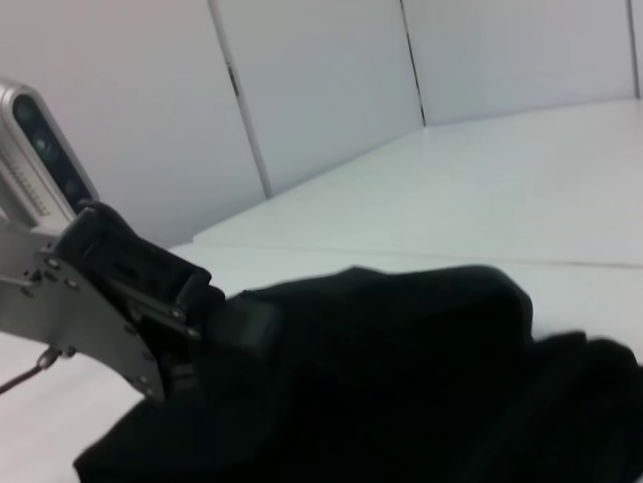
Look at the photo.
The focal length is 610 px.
Prompt: Quick one: depth of the spot at pixel (106, 93)? Reply in plain English.
Response: It's roughly 86.5 centimetres from the lens.

Prompt: Checking: how far is the spot at pixel (65, 422) from my camera right now? Reply in plain English.
Response: The depth is 44.3 centimetres.

Prompt: the depth at the spot at pixel (52, 441)? Reply in plain English.
Response: Close to 42.2 centimetres.

